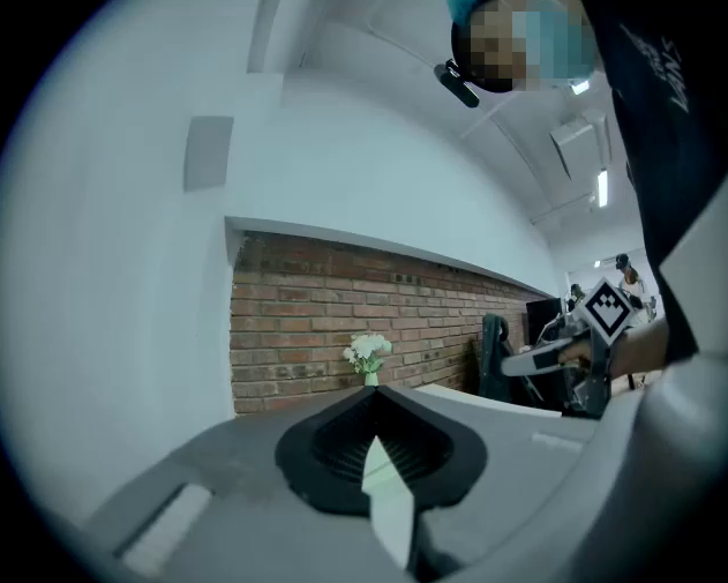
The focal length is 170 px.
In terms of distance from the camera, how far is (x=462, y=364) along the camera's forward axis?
93.9 cm

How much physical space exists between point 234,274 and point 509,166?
2918mm

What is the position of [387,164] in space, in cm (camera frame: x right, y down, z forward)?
(11.5, -65.7, 78.4)

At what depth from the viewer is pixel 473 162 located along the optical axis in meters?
1.342

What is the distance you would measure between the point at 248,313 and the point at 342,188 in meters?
0.597

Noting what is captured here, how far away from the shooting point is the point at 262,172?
52.1cm

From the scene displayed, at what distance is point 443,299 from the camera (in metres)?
0.977

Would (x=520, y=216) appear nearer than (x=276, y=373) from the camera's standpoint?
No

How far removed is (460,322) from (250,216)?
1.195 meters

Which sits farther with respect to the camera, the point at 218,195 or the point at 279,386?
the point at 279,386

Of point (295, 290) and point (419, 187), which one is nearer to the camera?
point (295, 290)

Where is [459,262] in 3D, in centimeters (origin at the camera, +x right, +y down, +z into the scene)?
(54.8, -16.9, 91.7)

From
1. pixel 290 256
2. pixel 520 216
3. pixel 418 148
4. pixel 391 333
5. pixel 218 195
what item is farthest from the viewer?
pixel 520 216

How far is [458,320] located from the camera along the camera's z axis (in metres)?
1.000

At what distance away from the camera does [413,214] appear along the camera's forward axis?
2.577 ft

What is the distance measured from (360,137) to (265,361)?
3.705 ft

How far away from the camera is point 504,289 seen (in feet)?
4.539

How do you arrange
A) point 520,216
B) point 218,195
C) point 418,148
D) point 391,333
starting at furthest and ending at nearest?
point 520,216
point 418,148
point 391,333
point 218,195

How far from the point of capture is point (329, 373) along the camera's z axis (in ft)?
2.072

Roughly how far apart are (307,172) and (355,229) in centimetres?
30.3

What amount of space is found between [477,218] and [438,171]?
0.428 meters

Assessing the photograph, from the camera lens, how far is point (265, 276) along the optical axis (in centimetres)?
61.7

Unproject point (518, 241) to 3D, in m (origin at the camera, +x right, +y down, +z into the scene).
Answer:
(1.621, -0.539, 1.433)
